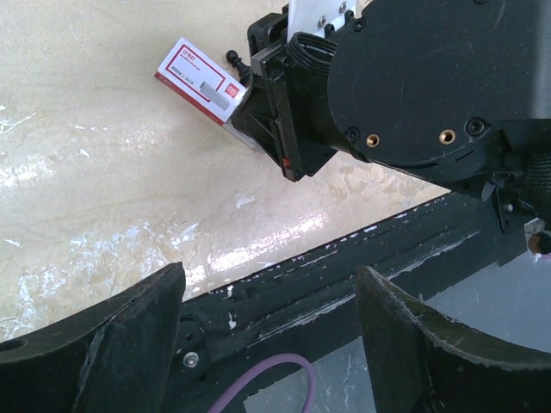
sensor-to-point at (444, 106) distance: 4.0 inches
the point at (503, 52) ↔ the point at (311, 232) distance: 11.5 inches
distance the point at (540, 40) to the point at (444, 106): 1.0 inches
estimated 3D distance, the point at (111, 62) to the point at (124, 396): 10.8 inches
